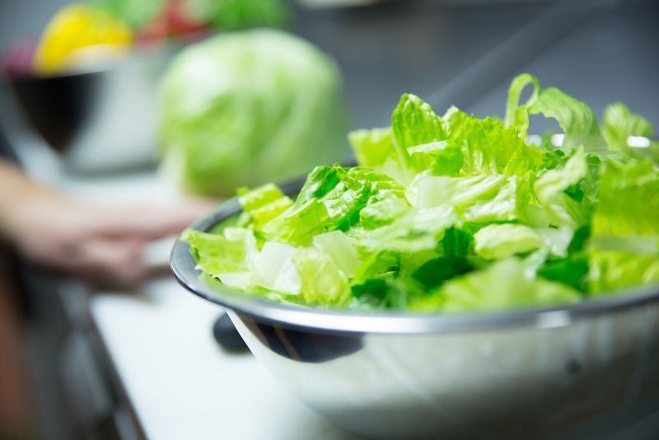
[request] How far does the camera sit from the green leafy vegetable seen at (x=249, y=111)?
[reply] About 885 millimetres.
[request] Estimate the camera's range to the torn lettuce piece seen at (x=496, y=290).
[reply] 460 millimetres from the camera.
[request] What's the end-to-end length of the torn lettuce piece seen at (x=496, y=290)?
[reply] I'd put the torn lettuce piece seen at (x=496, y=290) at 74 millimetres.
[request] Does a 300 millimetres opening suffice to grasp the green leafy vegetable seen at (x=249, y=111) across its width?
[reply] yes
